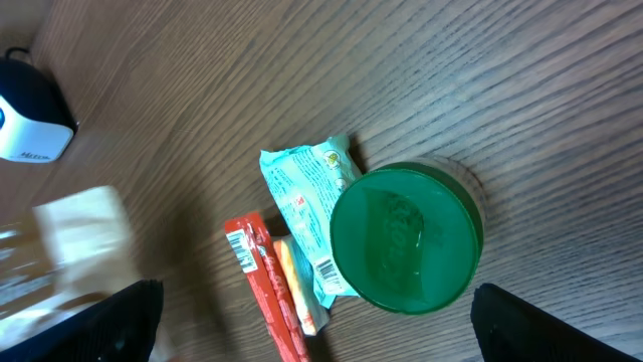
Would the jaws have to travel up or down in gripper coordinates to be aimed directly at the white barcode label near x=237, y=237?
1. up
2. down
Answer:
2
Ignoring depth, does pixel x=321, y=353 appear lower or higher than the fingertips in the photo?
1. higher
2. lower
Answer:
2
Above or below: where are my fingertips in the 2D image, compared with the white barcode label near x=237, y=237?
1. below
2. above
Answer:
1
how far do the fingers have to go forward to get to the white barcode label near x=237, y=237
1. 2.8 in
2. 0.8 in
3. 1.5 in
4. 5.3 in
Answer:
4
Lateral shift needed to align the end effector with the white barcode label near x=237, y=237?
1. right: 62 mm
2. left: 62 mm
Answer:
2
